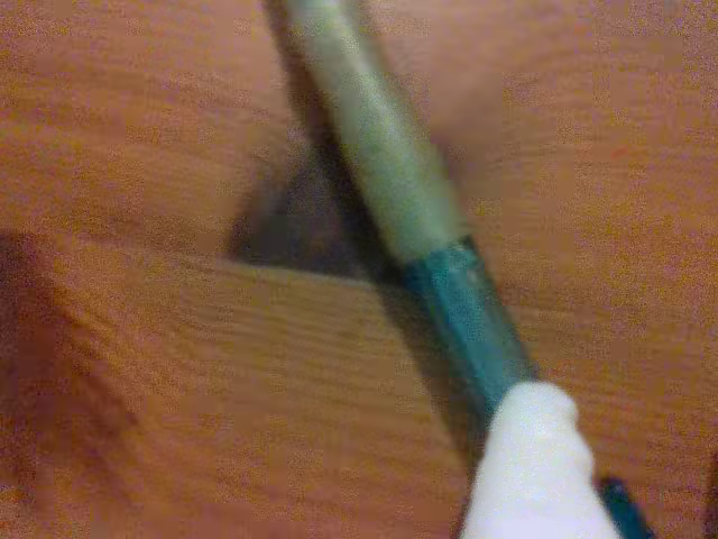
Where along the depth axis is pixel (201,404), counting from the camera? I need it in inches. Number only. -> 4.1
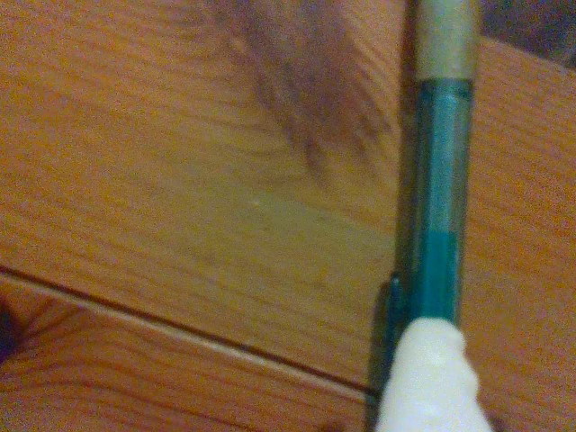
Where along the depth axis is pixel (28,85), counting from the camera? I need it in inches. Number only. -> 2.8
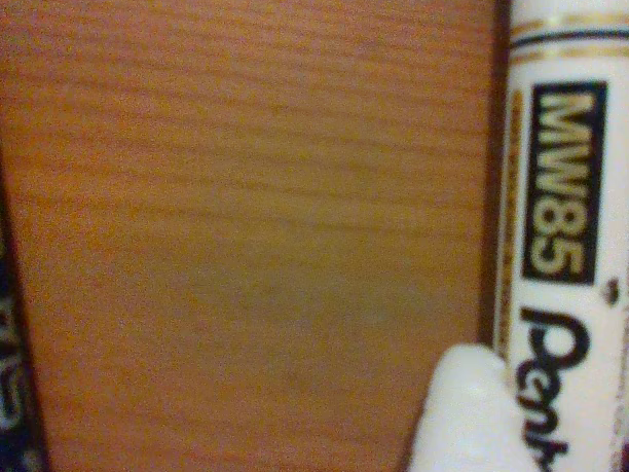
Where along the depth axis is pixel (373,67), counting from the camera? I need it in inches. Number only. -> 3.0
